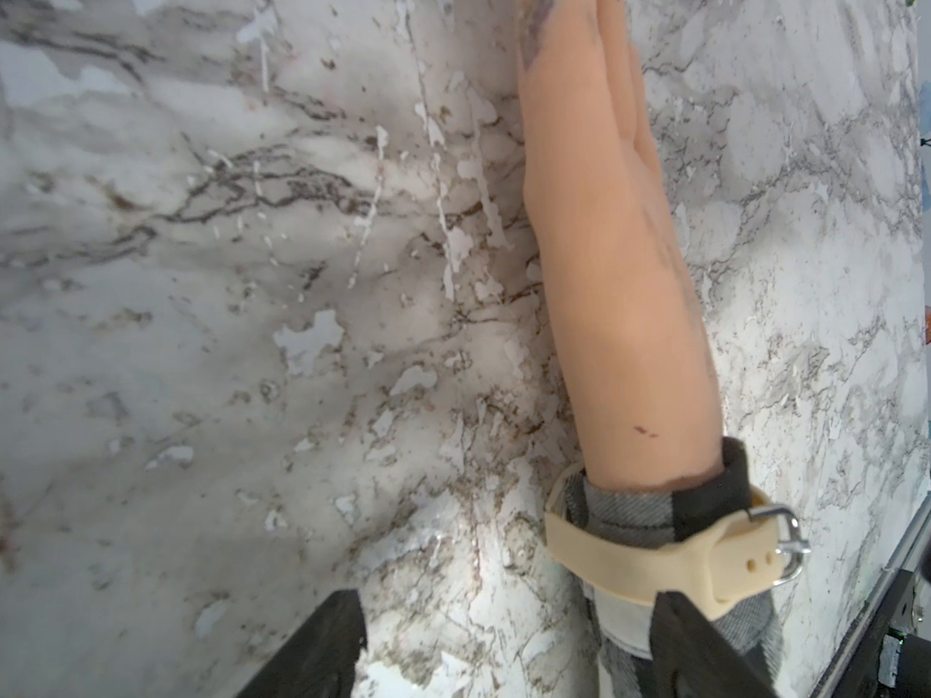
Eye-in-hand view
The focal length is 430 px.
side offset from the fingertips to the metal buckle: right: 80 mm
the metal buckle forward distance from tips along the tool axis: 22 mm
